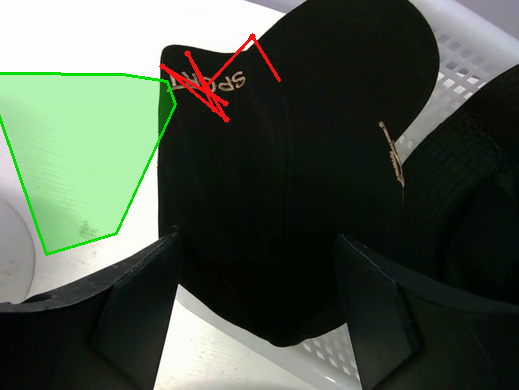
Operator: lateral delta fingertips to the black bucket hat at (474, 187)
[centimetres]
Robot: Something like 16.3 centimeters right.
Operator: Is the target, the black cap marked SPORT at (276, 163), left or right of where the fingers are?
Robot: Going by the photo, right.
